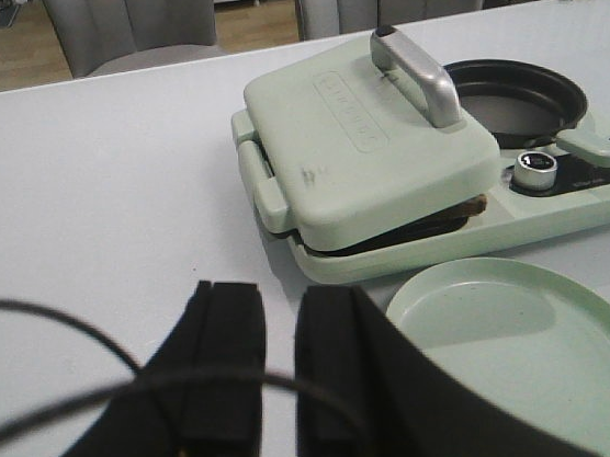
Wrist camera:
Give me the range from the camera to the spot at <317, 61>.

55.1 centimetres.

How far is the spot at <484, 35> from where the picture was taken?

86.7 centimetres.

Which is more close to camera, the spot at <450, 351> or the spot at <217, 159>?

The spot at <450, 351>.

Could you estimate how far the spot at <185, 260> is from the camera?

50.7 centimetres.

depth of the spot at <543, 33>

86.0 centimetres.

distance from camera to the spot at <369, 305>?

10.5 centimetres.

